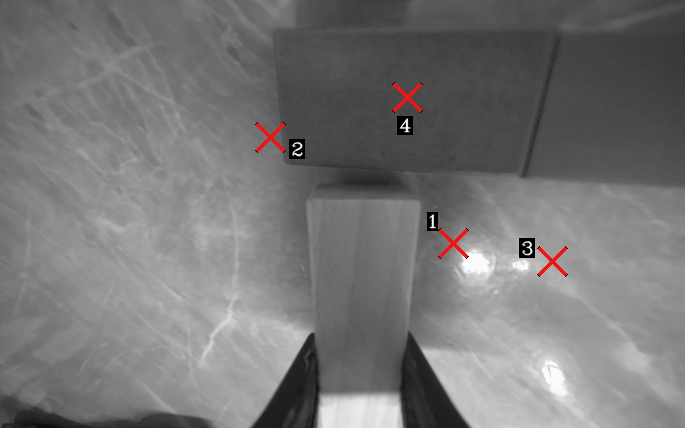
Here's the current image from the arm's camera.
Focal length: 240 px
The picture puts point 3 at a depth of 77 mm.
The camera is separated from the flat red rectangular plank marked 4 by 55 mm.
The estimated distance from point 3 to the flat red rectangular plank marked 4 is 69 mm.
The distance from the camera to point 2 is 77 mm.
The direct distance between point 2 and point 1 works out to 68 mm.
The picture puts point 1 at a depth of 80 mm.
